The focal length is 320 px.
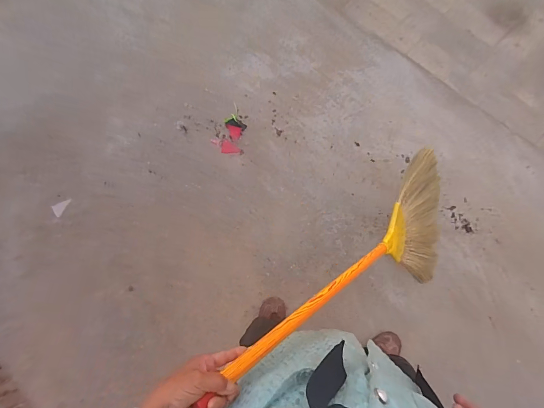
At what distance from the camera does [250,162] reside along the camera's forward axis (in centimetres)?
126.4

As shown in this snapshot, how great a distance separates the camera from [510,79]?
48.28 inches

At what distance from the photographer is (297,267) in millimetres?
1187

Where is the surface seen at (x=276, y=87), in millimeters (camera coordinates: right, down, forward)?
(17, -466, 1311)

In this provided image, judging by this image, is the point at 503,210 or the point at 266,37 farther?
the point at 266,37

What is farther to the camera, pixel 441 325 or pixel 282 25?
pixel 282 25

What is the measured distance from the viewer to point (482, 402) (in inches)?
40.81

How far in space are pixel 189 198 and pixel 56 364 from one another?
2.525 feet

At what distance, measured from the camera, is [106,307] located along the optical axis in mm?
1172

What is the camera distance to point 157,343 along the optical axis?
1.093 metres

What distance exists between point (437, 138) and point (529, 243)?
1.573ft

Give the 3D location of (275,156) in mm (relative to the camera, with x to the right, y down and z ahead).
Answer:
(11, -183, 1261)

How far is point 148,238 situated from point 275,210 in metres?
0.488

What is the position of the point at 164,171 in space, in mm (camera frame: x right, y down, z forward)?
(-429, -128, 1272)

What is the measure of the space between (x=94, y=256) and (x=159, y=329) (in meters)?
0.388

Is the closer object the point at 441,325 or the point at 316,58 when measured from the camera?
the point at 441,325

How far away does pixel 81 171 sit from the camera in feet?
4.016

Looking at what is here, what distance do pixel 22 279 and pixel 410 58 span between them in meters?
1.711

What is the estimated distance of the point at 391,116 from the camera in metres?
1.258

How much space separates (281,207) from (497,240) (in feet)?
2.521

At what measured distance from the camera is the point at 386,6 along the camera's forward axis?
1323mm
